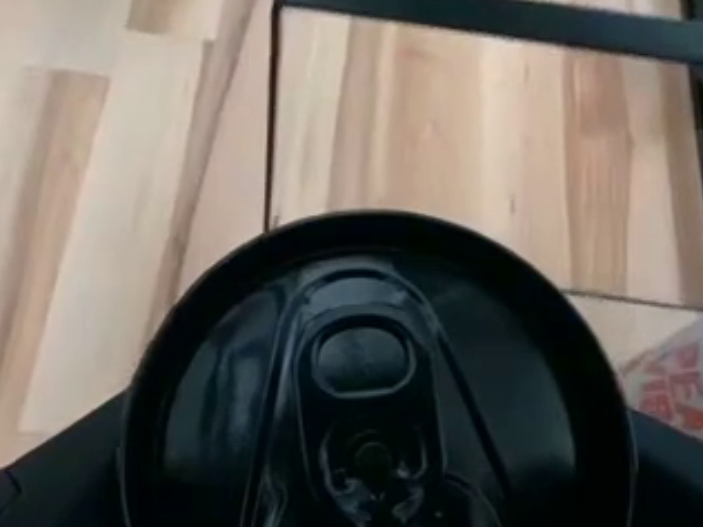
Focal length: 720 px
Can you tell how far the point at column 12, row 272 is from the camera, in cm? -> 30.3 cm
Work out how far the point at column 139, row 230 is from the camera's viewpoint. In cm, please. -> 31.9 cm
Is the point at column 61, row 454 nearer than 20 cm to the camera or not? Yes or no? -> yes
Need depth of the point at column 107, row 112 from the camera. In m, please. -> 0.343 m
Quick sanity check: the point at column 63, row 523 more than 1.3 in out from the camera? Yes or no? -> yes
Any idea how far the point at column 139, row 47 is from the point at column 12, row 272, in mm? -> 134 mm
